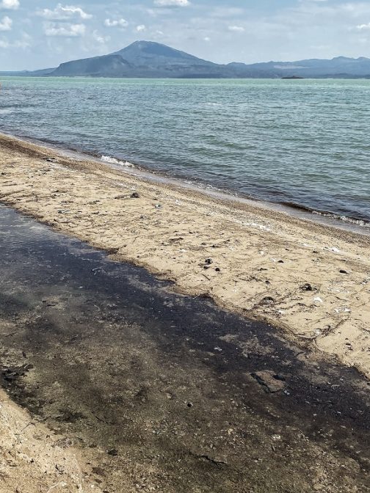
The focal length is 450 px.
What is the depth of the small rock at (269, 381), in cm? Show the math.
Opposite edges: (250, 374), (284, 389)
Actual size ~ 42.3 cm
Size in pixels = sqrt((284 - 250)**2 + (389 - 374)**2) = 37 px
Depth = focal length * actual size / size in pixels = 450 * 42.3 / 37 = 514.5 cm
